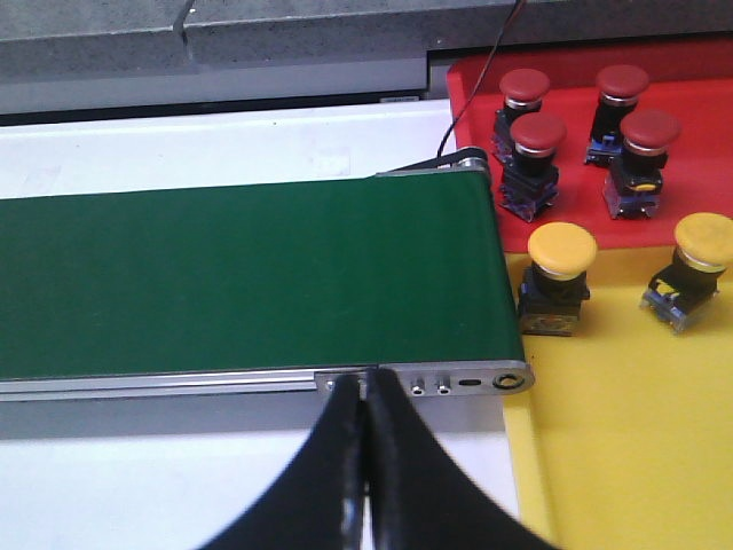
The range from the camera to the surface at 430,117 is 54.6 centimetres.
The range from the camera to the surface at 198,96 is 57.7 centimetres.
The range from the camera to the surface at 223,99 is 58.0 centimetres.
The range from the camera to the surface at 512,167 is 42.1 centimetres.
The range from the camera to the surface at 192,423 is 36.0 centimetres.
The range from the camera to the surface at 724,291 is 38.1 centimetres.
